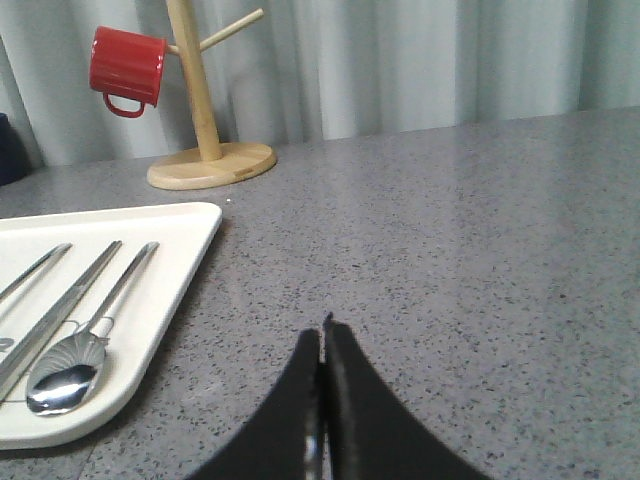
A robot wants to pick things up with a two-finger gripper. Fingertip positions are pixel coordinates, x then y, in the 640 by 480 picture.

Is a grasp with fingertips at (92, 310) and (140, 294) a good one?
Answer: Yes

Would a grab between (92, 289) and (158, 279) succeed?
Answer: Yes

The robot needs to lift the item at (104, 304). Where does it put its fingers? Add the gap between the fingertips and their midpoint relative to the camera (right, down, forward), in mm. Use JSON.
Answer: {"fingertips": [[104, 293], [139, 288]], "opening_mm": 23, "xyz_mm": [-132, 42, 335]}

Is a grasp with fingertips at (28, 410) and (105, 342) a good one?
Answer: No

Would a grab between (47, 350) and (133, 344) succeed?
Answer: No

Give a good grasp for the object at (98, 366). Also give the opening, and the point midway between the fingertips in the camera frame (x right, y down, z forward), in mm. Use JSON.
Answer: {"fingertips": [[26, 374], [121, 371]], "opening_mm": 52, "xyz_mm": [-127, 75, 258]}

